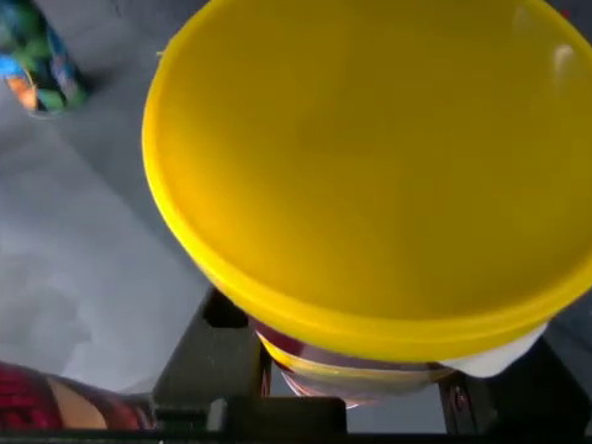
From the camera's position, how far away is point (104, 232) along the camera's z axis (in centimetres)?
32.9

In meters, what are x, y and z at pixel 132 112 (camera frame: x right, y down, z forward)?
(-0.159, -0.106, 0.402)

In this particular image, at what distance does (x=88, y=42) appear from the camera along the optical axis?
0.456m

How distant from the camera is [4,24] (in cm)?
31.7

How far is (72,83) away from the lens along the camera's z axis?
0.382 metres

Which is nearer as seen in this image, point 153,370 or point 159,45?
point 153,370

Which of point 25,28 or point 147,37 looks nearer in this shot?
point 25,28

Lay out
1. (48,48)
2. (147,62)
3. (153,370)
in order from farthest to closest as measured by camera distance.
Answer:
(147,62), (48,48), (153,370)

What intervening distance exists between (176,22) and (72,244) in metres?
0.242

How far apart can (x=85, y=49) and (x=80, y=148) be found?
0.141m

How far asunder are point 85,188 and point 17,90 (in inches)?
4.36

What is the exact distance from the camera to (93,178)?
0.360 meters

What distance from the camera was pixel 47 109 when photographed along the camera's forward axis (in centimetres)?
38.7

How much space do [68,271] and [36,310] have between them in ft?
0.108

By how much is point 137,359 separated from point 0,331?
103mm

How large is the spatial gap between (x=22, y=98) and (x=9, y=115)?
48mm

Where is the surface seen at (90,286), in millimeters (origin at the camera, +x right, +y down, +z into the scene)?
(-151, 48, 304)

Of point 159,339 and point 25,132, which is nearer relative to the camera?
point 159,339

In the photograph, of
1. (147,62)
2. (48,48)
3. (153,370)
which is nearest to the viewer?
(153,370)

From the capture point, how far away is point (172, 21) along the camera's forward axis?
0.421 metres

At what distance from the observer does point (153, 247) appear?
31.8 cm

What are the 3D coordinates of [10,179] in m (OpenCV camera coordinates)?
(-0.251, -0.037, 0.366)

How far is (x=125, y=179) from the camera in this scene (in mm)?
357
